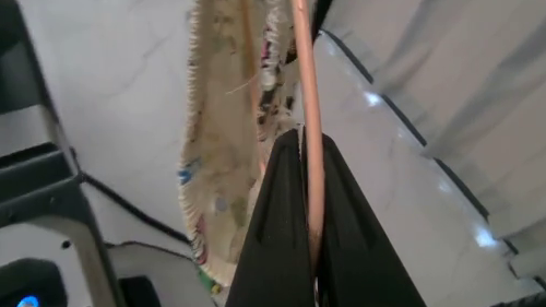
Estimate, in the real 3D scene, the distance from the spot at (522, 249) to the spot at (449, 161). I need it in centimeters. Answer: They're about 42.7 centimeters apart.
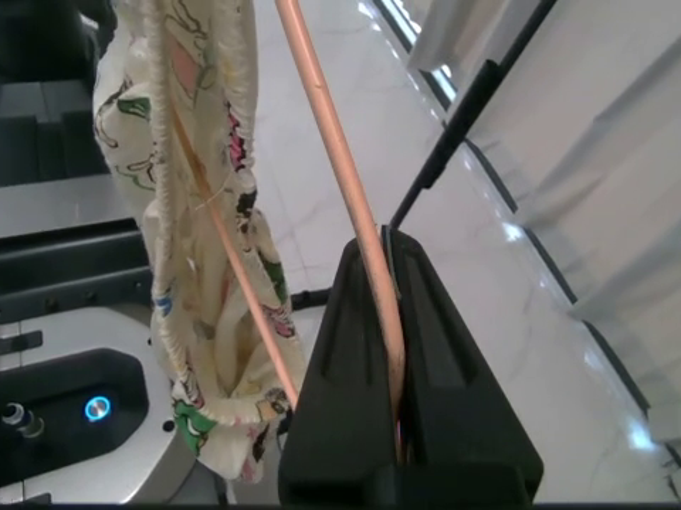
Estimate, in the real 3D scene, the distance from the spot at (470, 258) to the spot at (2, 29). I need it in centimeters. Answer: They're about 143.2 centimeters apart.
